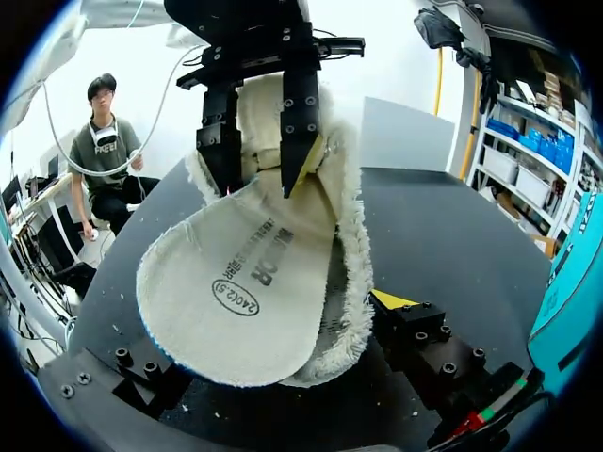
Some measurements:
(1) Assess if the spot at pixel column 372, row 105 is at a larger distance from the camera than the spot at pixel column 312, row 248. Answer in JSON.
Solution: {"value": true}
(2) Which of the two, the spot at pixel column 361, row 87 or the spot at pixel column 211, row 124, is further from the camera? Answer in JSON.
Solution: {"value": "spot at pixel column 361, row 87"}
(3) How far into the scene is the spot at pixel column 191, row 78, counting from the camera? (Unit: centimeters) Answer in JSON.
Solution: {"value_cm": 10.2}
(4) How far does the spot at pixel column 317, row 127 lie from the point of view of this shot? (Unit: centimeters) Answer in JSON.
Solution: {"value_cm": 10.5}
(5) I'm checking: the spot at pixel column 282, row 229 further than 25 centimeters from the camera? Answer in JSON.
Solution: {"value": false}
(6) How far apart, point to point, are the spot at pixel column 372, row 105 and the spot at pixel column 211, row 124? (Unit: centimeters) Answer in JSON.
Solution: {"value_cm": 30.3}
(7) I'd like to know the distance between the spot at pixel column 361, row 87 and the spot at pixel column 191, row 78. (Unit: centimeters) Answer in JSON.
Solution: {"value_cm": 164.9}
